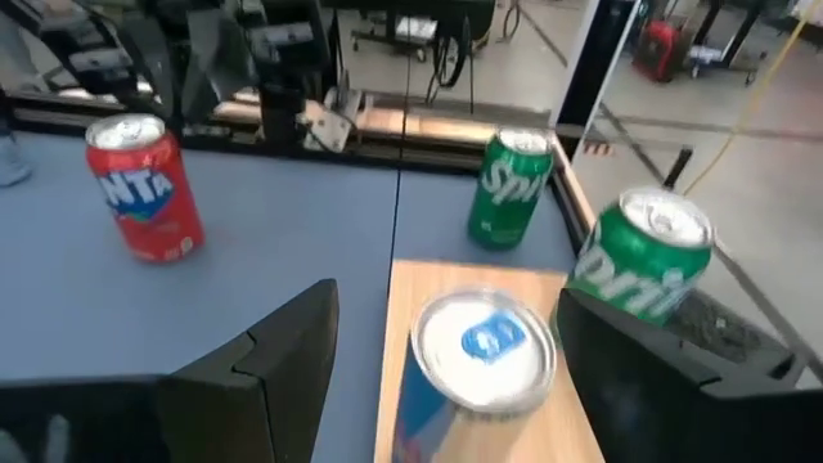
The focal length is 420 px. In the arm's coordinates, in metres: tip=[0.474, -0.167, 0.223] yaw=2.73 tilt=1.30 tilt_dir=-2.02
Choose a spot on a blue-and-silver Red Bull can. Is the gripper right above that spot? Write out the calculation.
Blue-and-silver Red Bull can: at (479, 371)
Where the gripper would land: (433, 398)
Offset right in the picture ≈ 0.015 m
Offset up in the picture ≈ 0.009 m
Picture right, in the arm's axes = (cos(yaw), sin(yaw)) = (cos(2.73), sin(2.73)) = (-0.916, 0.400)
Picture up, in the arm's axes = (-sin(yaw), cos(yaw)) = (-0.400, -0.916)
Move = offset right × picture right + offset up × picture up = 0.015 × (-0.916, 0.400) + 0.009 × (-0.400, -0.916) = (-0.017, -0.002) m
Target = tip + move = (0.474, -0.167) + (-0.017, -0.002) = (0.457, -0.169) m
Distance to move = √((-0.017)² + (-0.002)²) = 0.017 m
Lined up (within 0.02 m)? 0.017 < 0.02, so yes
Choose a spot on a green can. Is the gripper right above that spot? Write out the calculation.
Green can: at (518, 161)
Where the gripper would land: (433, 398)
Offset right in the picture ≈ 0.092 m
Offset up in the picture ≈ 0.266 m
Picture right, in the arm's axes = (cos(yaw), sin(yaw)) = (cos(2.73), sin(2.73)) = (-0.916, 0.400)
Picture up, in the arm's axes = (-sin(yaw), cos(yaw)) = (-0.400, -0.916)
Move = offset right × picture right + offset up × picture up = 0.092 × (-0.916, 0.400) + 0.266 × (-0.400, -0.916) = (-0.191, -0.207) m
Target = tip + move = (0.474, -0.167) + (-0.191, -0.207) = (0.283, -0.374) m
Distance to move = √((-0.191)² + (-0.207)²) = 0.282 m
Lined up (within 0.02 m)? 0.282 ≥ 0.02, so no
